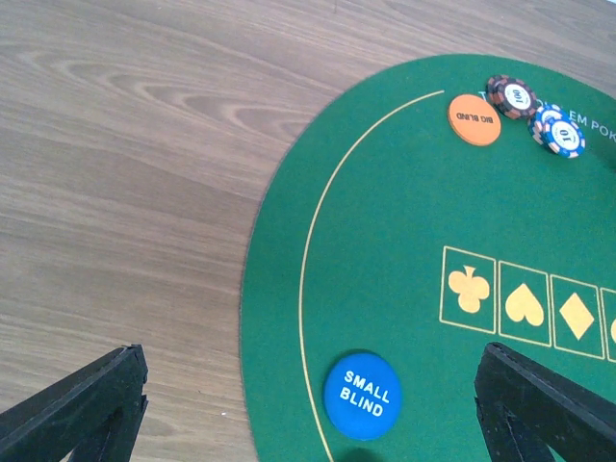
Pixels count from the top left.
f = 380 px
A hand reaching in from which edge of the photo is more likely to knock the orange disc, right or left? Right.
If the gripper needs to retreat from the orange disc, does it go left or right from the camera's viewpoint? Left.
